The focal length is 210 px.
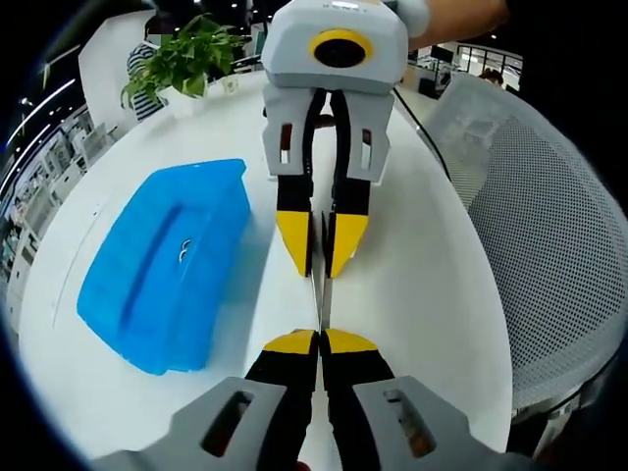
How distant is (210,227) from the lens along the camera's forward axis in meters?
0.121

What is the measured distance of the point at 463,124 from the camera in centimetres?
24.4

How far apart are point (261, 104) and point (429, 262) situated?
1.716 feet

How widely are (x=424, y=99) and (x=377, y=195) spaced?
4799 millimetres

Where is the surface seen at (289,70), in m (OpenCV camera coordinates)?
(-0.015, -0.087, 0.082)

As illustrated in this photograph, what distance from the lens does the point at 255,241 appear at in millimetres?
170

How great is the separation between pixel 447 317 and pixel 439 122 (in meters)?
0.331

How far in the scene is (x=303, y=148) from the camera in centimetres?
11.9

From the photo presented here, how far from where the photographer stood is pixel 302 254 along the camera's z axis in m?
0.132

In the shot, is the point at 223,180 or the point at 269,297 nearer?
the point at 269,297

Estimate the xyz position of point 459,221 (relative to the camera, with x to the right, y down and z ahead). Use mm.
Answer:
(147, -16, 180)

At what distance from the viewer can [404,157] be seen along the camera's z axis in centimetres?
25.4

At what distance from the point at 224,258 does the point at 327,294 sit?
0.264 feet

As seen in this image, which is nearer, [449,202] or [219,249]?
[219,249]

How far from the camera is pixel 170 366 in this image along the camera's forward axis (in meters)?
0.071

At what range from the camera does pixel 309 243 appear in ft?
0.439

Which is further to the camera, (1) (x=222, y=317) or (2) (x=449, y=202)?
(2) (x=449, y=202)

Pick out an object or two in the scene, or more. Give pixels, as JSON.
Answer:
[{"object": "container", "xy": [129, 325]}]
